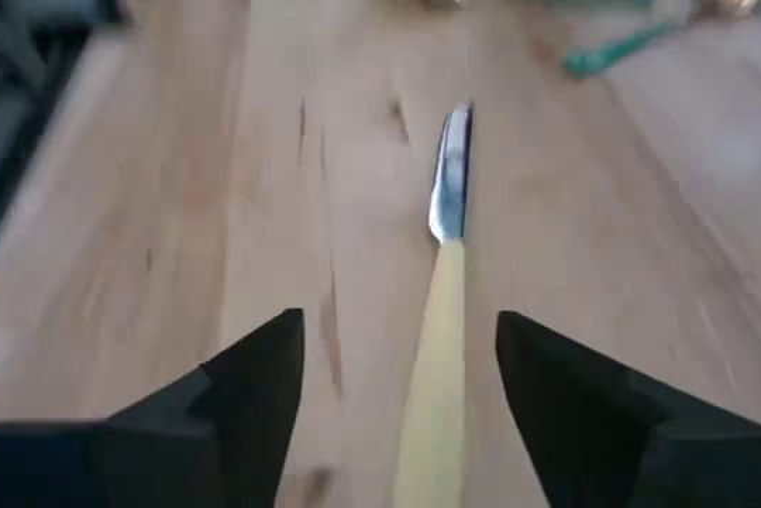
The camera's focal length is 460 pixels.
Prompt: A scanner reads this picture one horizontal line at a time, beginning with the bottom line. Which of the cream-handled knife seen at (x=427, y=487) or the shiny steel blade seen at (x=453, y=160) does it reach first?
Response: The cream-handled knife

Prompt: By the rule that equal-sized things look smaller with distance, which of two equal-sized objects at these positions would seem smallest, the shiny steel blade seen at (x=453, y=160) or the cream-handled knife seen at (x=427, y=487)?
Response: The shiny steel blade

